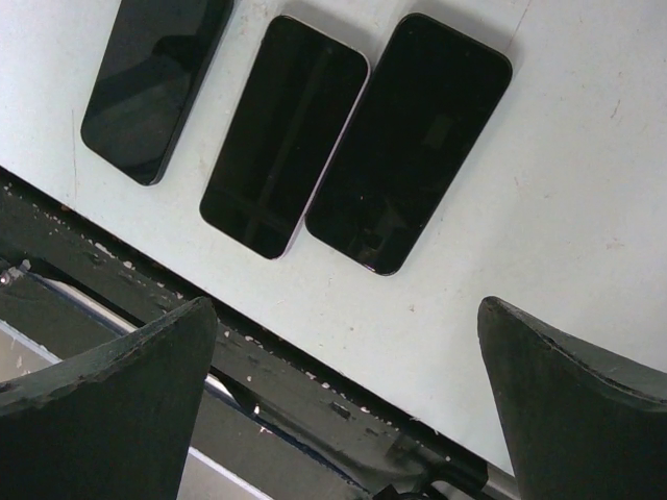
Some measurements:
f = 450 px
### Camera-to-pixel (542, 429) range?
Options: 20.2 centimetres | 86.0 centimetres | 41.7 centimetres | 9.8 centimetres
9.8 centimetres

### Camera-to-pixel (613, 431) range?
Options: 7.1 centimetres | 1.6 centimetres | 2.6 centimetres | 4.3 centimetres
7.1 centimetres

### Camera-to-pixel (275, 447) range?
Options: 75.3 centimetres | 16.3 centimetres | 35.1 centimetres
35.1 centimetres

